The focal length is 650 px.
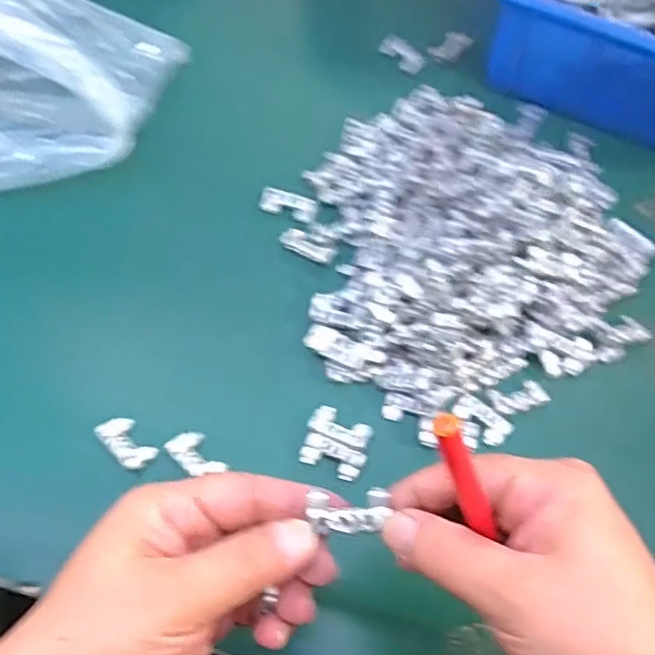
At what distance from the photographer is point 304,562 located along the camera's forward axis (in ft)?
0.718

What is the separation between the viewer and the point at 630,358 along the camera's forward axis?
387 mm

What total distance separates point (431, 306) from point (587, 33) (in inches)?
8.66

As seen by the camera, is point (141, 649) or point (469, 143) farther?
point (469, 143)

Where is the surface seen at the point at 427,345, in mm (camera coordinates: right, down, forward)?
(56, 12, 364)

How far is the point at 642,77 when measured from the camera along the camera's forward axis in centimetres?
45.6

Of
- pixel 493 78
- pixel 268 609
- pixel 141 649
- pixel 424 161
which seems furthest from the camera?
pixel 493 78

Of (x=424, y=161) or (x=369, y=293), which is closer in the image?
(x=369, y=293)

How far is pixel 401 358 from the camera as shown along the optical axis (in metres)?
0.375

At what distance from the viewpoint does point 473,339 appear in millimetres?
375

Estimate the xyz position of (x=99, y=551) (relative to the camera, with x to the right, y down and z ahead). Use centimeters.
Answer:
(-7.7, 7.6, 20.9)

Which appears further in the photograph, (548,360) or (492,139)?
(492,139)

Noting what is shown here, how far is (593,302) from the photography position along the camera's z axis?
1.307 feet

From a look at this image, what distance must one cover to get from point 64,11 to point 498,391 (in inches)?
13.91

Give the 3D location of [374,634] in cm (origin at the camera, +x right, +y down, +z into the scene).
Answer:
(2.9, 18.8, 36.8)

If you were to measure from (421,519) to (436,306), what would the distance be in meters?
0.177

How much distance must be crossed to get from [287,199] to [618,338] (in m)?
0.223

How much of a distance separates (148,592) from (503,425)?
22.5 cm

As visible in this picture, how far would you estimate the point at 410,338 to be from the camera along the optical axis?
1.206 feet

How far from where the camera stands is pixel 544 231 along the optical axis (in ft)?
1.287

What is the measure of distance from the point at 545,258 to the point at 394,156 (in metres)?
0.126

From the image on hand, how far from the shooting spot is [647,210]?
44.8 cm

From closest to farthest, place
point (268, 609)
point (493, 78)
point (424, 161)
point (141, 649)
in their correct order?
point (141, 649)
point (268, 609)
point (424, 161)
point (493, 78)
